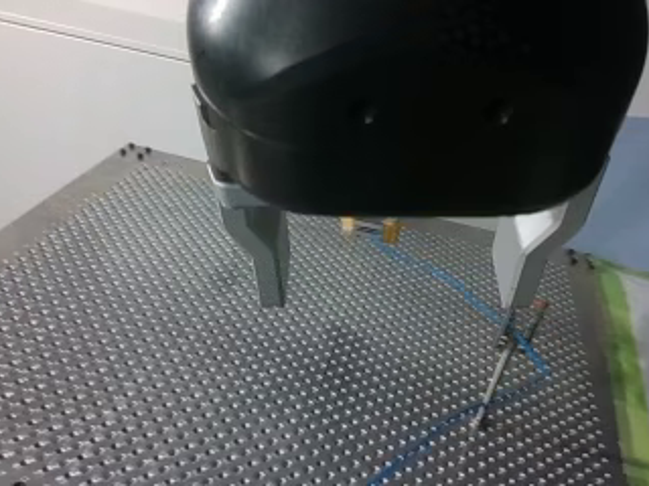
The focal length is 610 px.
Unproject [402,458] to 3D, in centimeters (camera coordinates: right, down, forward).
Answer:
(7.3, 20.3, 57.1)

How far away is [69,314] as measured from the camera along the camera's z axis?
2.280 ft

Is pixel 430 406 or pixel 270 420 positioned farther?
pixel 430 406

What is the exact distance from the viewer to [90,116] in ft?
5.307

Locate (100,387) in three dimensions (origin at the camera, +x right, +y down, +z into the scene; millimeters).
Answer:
(-219, 142, 609)

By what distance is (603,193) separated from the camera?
3.802 ft

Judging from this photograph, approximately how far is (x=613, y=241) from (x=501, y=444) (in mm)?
578

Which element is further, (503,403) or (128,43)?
(128,43)

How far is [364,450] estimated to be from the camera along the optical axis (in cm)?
58.8

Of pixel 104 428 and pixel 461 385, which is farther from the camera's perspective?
pixel 461 385

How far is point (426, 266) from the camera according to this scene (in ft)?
2.959

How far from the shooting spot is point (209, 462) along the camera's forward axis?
0.552m

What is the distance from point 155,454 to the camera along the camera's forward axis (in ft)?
1.807

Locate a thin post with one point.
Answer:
(503, 365)

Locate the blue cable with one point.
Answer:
(461, 290)

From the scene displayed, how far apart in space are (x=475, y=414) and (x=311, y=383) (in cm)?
18.0

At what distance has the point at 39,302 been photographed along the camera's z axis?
70.3cm

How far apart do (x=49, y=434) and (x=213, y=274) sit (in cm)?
29.9

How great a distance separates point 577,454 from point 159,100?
127.6 cm
